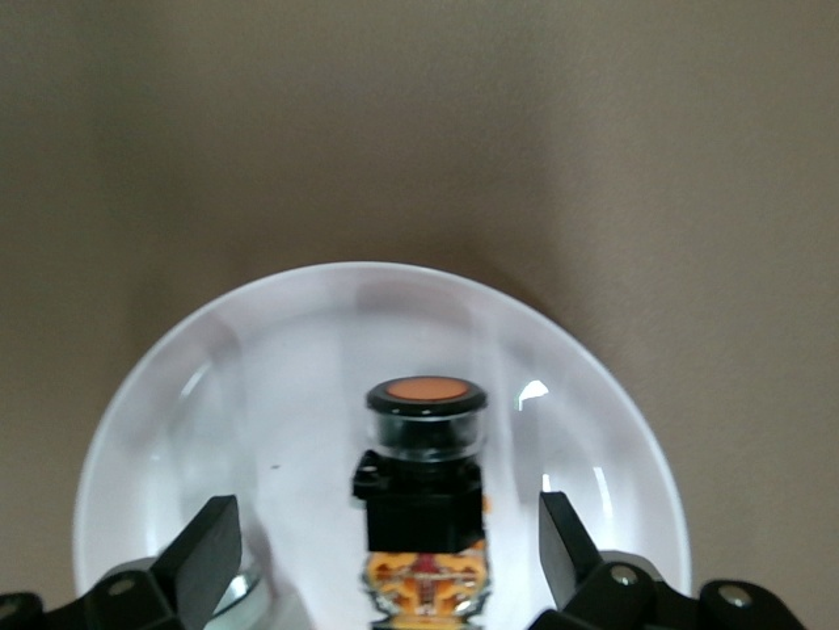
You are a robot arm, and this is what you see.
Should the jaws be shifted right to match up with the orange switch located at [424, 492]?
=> yes
